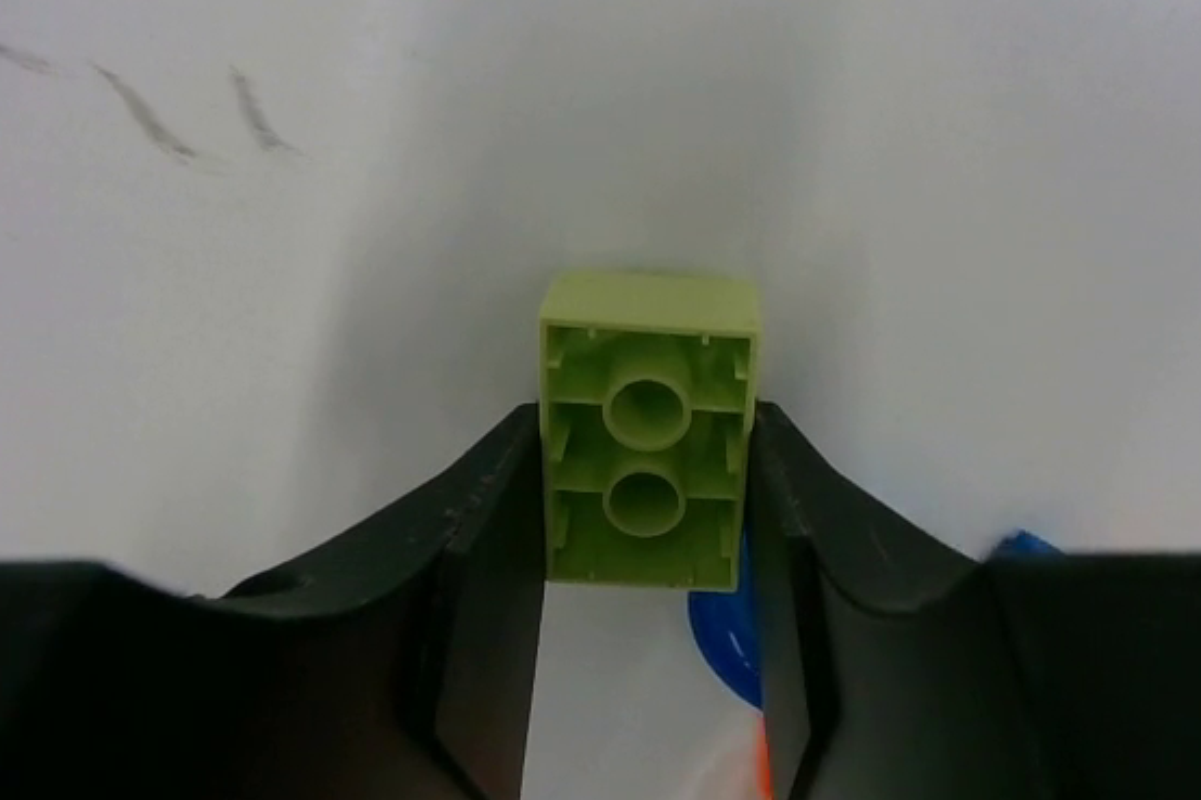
In reality, the lime green lego is 1.2 in wide.
Looking through the camera, the lime green lego is about 5.0 in away.
Based on the photo, the length of the lime green lego is estimated at 2.0 in.
